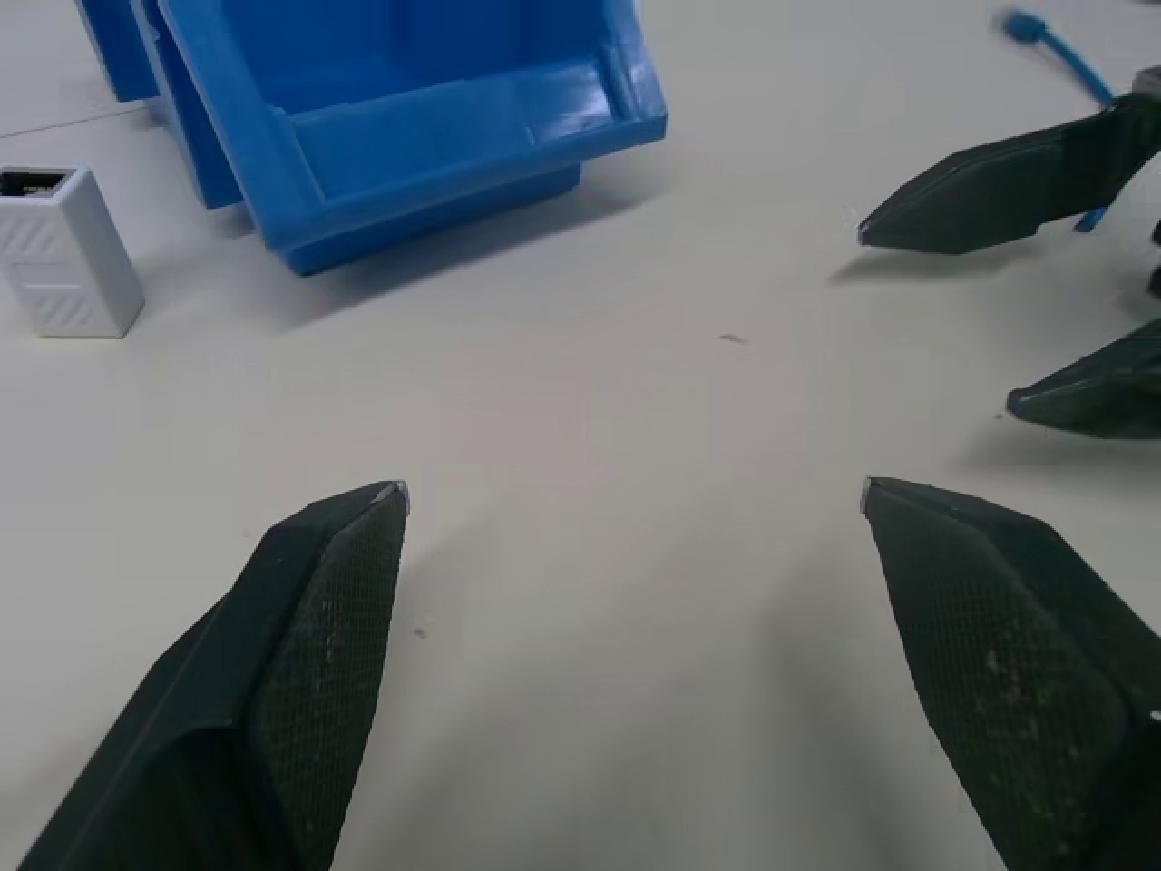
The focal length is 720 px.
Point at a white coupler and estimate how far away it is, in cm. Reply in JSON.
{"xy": [68, 251], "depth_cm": 15.3}
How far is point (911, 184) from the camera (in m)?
0.19
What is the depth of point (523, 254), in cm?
20.4
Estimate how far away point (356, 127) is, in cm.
16.2
